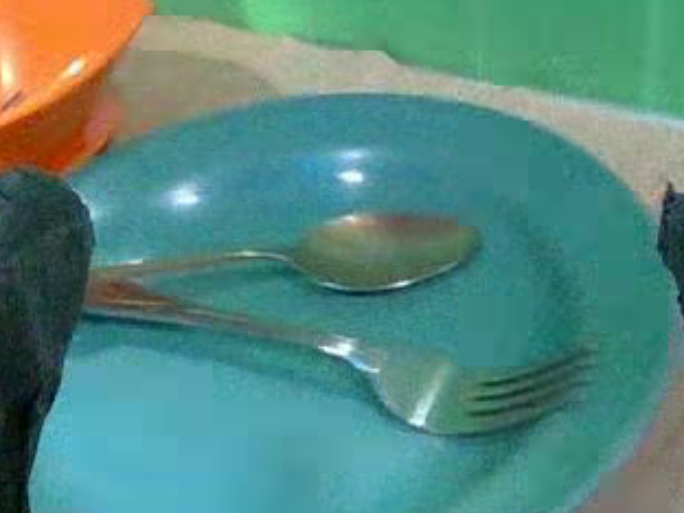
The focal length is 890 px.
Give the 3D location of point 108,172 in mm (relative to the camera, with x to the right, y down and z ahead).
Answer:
(-88, -32, 330)

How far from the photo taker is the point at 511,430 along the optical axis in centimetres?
23.0

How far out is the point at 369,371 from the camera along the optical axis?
0.257 meters

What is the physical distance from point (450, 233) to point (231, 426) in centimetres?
9.5

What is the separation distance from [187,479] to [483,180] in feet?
0.442

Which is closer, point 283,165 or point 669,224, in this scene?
point 669,224

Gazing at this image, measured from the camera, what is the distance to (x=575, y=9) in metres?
0.352

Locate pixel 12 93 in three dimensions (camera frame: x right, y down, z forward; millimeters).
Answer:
(-165, -81, 430)

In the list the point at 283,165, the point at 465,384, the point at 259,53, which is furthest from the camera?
the point at 259,53

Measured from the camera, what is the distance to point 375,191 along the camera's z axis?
0.317m

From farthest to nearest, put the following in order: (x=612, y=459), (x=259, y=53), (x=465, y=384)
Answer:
(x=259, y=53), (x=465, y=384), (x=612, y=459)

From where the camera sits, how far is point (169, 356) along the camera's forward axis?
27.9 centimetres

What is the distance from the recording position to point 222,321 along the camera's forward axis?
283 millimetres

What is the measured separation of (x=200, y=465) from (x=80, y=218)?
161 mm

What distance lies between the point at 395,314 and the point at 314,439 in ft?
0.167

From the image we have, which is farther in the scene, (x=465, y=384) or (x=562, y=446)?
(x=465, y=384)

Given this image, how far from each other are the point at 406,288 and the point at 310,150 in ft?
0.239

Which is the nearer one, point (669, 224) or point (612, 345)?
point (669, 224)

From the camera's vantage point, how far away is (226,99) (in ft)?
1.419

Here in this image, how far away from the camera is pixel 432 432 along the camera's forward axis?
23.7cm

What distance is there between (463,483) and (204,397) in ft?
0.267

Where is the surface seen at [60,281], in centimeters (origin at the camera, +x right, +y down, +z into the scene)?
(-2.9, 0.3, 9.0)

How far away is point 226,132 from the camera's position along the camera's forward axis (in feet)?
1.109
